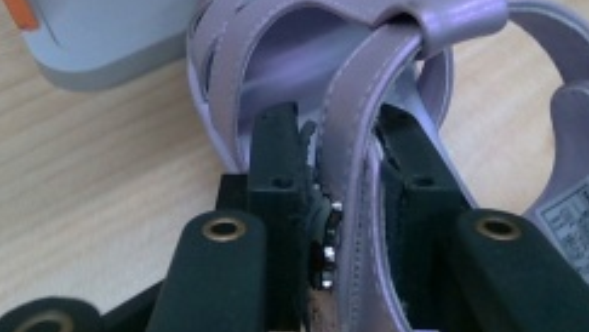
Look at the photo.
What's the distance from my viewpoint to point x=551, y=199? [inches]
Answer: 5.5 inches.
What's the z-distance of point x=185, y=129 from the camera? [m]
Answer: 0.186 metres.
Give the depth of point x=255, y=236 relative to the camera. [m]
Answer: 0.069 metres.
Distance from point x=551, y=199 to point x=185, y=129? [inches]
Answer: 4.6 inches.
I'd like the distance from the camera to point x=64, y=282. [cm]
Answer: 15.9 centimetres.
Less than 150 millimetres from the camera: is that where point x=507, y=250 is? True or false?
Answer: True.
